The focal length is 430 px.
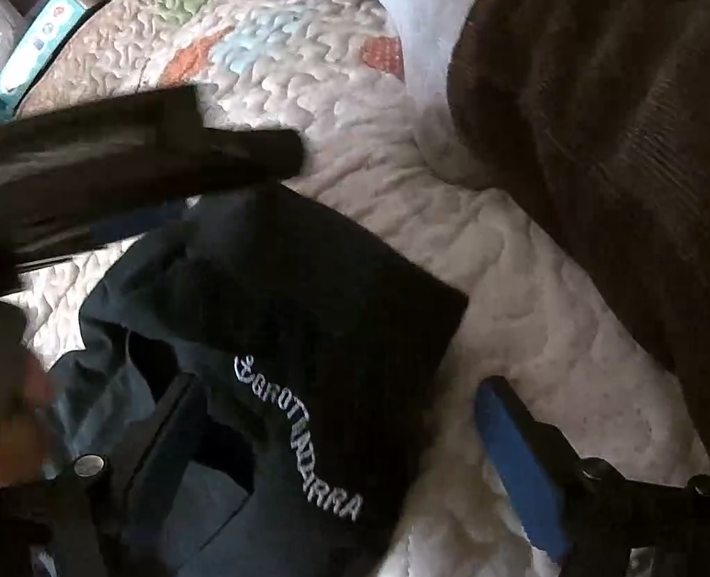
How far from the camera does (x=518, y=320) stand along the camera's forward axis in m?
0.13

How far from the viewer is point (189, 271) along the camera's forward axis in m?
0.14

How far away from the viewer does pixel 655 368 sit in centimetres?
10.1

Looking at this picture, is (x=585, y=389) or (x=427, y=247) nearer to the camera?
(x=585, y=389)

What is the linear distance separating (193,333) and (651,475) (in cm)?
14.8

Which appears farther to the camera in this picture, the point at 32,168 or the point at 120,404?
the point at 120,404

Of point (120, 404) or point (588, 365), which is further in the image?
point (120, 404)

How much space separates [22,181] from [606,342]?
0.15 metres

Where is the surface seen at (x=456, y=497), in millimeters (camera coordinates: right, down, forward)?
(30, 61, 111)

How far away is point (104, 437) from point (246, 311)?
0.11m

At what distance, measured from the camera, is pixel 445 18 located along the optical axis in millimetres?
150

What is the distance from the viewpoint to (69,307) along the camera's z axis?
27.7 centimetres

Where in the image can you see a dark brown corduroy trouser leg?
(689, 205)

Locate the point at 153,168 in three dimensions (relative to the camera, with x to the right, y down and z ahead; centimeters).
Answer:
(-4.2, -2.5, 7.9)

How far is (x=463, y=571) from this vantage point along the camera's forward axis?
101 millimetres

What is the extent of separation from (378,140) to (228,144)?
0.12 metres

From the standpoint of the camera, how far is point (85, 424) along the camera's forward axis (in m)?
0.17

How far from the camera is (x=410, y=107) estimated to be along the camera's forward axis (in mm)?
197
